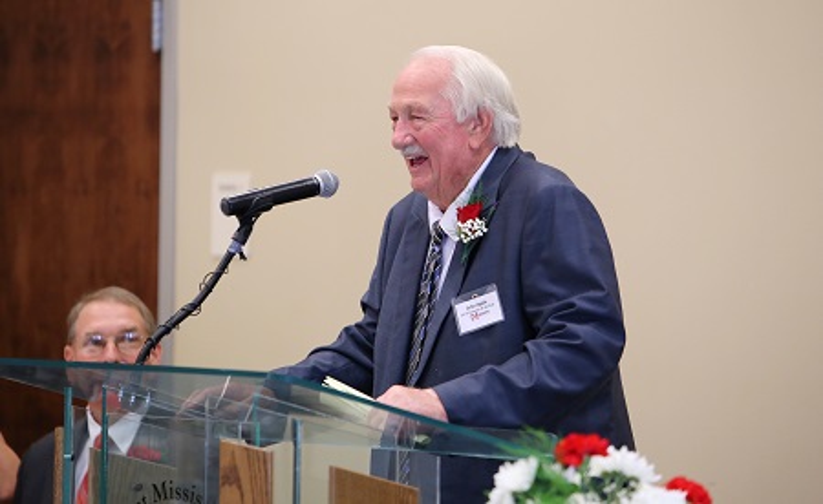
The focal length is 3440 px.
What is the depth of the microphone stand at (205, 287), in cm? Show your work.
Edge pixels: (259, 211), (144, 363)
Physical size parallel to the image plane ≈ 27.4 cm
Size in pixels = sqrt((259 - 144)^2 + (363 - 211)^2) = 191 px
Distance = focal length * physical size / size in pixels = 3440 * 27.4 / 191 = 493.5 cm
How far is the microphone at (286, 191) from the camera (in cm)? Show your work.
Edge pixels: (220, 210), (339, 180)
Physical size parallel to the image plane ≈ 17.7 cm
Size in pixels = sqrt((339 - 220)^2 + (210 - 180)^2) = 123 px
Distance = focal length * physical size / size in pixels = 3440 * 17.7 / 123 = 495.0 cm
